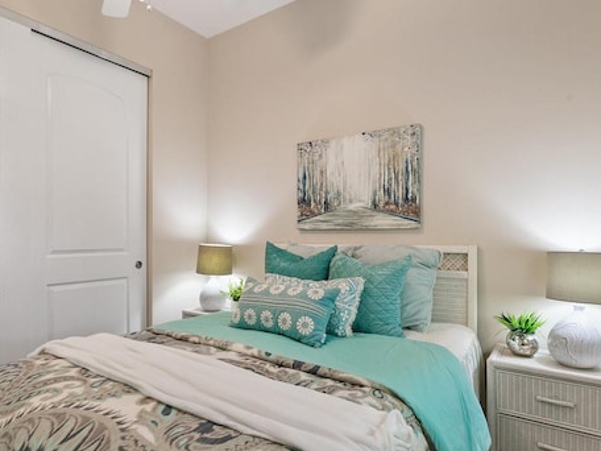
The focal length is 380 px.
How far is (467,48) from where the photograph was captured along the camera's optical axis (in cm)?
240

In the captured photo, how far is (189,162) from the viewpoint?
3.35m

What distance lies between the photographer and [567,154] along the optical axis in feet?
6.89

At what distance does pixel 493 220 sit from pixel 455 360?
1.02 metres

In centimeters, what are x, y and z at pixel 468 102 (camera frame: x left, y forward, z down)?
(-100, 238, -73)

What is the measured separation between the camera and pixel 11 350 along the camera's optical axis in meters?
2.16

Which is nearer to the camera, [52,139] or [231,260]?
[52,139]

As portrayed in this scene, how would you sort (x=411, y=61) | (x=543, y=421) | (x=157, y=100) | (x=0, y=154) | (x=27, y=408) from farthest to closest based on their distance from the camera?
(x=157, y=100)
(x=411, y=61)
(x=0, y=154)
(x=543, y=421)
(x=27, y=408)

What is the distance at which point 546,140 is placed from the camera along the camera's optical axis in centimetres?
215

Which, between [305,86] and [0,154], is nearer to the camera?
[0,154]

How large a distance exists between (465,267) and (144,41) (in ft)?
9.34

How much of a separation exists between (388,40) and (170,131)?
181 centimetres

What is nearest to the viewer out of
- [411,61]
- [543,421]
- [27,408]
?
[27,408]

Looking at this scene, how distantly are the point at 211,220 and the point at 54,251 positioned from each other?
1.34 m

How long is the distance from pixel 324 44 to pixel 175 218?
71.0 inches

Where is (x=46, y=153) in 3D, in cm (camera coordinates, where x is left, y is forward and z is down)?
(162, 239, -46)

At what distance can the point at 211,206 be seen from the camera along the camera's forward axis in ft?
11.4

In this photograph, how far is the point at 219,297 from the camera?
118 inches

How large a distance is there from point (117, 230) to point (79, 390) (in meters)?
1.89

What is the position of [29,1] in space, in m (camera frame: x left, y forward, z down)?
(1.66, 2.32, -1.36)

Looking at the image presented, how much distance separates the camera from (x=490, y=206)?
7.51 ft

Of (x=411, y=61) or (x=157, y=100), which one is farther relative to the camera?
(x=157, y=100)

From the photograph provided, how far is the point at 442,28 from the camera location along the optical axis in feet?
8.13
